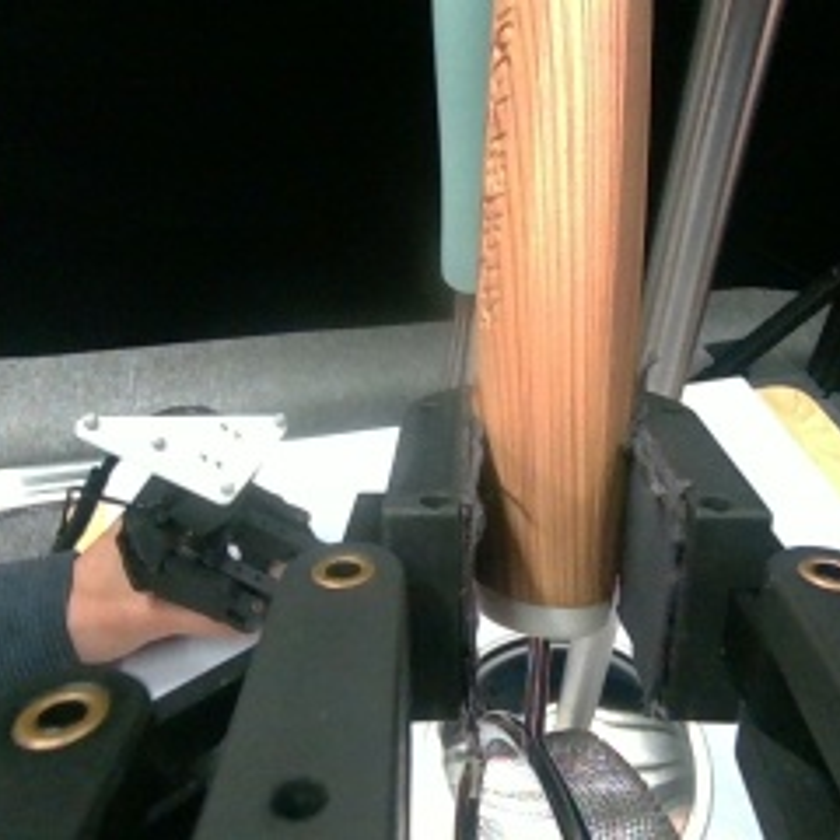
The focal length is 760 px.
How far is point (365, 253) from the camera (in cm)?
138.1
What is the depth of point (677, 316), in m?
0.206
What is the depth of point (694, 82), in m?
0.165
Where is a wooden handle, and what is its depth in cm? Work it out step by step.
Pixel: (568, 57)
Endpoints: (477, 312), (638, 320)
Size in the image = √((638 − 477)² + (320 − 312)²) = 161 px
Real size ≈ 2.0 cm
Depth = focal length × real size ÷ size in the image = 760 × 2.0 ÷ 161 = 9.4 cm
